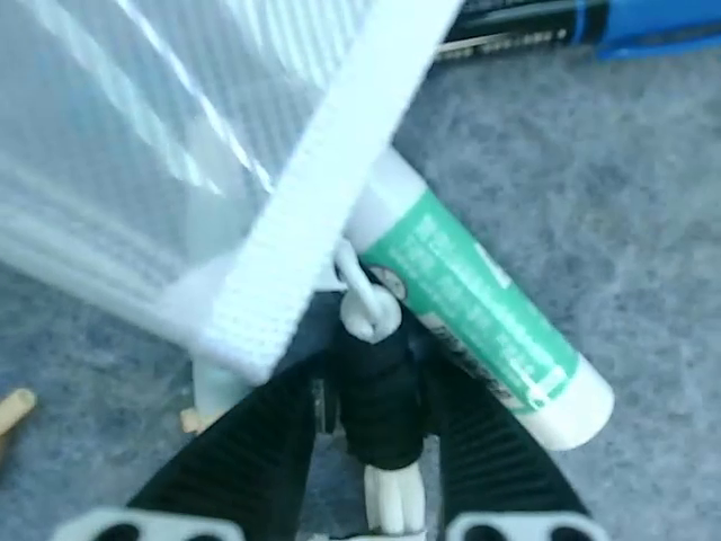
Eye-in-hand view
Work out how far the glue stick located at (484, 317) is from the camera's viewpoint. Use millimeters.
101 mm
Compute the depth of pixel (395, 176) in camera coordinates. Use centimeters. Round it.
10 cm
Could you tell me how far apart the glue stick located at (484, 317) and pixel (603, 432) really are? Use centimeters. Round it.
5 cm
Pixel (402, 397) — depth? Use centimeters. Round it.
11 cm
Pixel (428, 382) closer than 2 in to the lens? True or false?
False
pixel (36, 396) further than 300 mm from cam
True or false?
False
